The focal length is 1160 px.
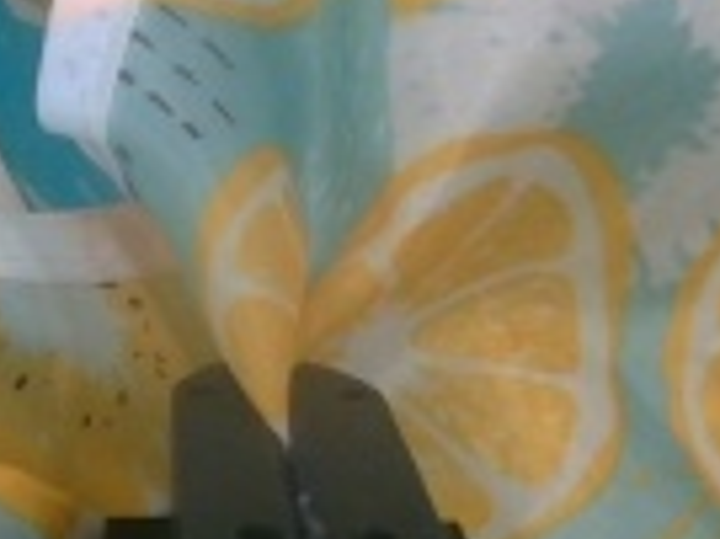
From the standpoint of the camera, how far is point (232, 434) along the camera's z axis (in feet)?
0.31

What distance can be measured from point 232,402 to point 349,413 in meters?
0.01

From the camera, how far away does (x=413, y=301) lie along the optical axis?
117 mm

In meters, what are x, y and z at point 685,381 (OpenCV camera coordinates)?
(0.033, 0.012, 0.125)

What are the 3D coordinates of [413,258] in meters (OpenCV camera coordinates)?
(0.004, -0.001, 0.111)

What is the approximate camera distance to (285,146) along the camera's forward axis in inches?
3.77

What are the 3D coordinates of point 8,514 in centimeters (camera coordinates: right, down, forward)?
(-2.7, 1.9, 8.5)

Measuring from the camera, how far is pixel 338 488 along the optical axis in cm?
8.7

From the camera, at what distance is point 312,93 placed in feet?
0.32

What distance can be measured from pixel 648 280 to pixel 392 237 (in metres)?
0.03

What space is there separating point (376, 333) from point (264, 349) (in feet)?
0.07

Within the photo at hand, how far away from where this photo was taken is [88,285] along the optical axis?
100 mm

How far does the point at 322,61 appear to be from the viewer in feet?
0.32

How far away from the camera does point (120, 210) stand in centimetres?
10.1

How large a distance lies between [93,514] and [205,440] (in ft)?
0.04

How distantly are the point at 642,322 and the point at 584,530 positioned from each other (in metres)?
0.02

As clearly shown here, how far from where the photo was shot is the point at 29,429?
0.09 metres

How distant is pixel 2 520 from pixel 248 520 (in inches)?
0.76
